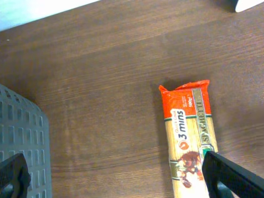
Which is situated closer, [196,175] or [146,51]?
[196,175]

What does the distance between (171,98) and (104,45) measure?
0.21m

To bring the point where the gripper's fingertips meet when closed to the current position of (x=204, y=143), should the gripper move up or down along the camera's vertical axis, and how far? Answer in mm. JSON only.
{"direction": "down", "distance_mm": 42}

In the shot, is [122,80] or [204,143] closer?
[204,143]

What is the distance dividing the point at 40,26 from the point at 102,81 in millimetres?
253

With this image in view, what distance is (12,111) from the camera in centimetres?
26.0

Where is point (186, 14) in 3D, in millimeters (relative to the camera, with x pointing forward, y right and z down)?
(426, 126, -196)

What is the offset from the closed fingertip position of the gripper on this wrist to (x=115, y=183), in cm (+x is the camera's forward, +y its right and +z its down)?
(25.6, -2.4, 13.3)

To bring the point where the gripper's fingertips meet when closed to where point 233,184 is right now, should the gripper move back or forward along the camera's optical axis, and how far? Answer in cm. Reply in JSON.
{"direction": "back", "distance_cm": 1.9}

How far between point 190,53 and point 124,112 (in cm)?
19.2

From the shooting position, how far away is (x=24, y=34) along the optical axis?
1.543 ft

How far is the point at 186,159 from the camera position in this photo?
12.40 inches

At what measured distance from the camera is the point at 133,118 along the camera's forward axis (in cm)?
37.9

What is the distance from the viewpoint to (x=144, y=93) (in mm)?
389

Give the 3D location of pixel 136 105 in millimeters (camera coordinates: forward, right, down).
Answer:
(385, 8, 13)

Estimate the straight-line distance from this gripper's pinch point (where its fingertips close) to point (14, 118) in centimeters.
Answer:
24.0

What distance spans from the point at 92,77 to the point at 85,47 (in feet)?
0.28

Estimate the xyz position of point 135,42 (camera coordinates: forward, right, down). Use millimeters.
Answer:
(423, 8, -133)

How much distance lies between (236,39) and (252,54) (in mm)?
44

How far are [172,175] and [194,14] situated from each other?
0.35m

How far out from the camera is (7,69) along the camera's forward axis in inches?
17.64

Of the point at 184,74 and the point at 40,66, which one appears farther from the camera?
the point at 40,66

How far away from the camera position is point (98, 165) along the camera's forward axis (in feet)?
1.19

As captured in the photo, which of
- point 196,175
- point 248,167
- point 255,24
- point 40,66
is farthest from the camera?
point 40,66

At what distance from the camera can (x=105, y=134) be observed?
37.7 centimetres

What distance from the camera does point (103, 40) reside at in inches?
17.11

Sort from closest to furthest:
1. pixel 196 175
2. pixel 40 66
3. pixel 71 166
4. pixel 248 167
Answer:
pixel 196 175 → pixel 248 167 → pixel 71 166 → pixel 40 66
